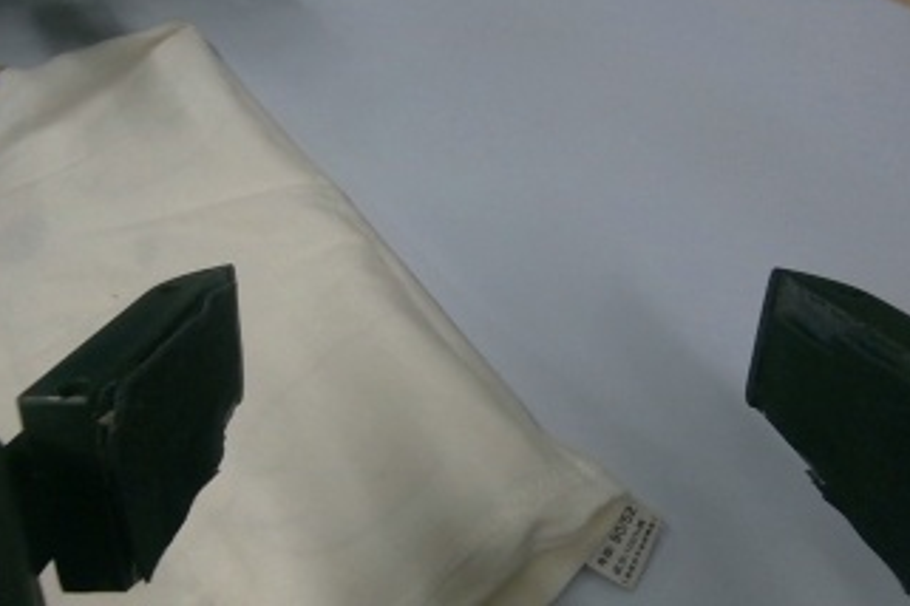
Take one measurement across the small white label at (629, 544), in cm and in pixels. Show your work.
Actual size ≈ 1.0 cm
Endpoints: (611, 533), (649, 557)
Size in pixels = sqrt((649 - 611)^2 + (557 - 533)^2) = 45 px
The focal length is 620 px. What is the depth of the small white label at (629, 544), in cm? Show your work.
Distance = focal length * actual size / size in pixels = 620 * 1.0 / 45 = 13.8 cm
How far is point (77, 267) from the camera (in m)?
0.212
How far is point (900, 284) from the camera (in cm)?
19.1
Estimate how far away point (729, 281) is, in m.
0.194
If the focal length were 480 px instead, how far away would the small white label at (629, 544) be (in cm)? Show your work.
Distance = focal length * actual size / size in pixels = 480 * 1.0 / 45 = 10.7 cm
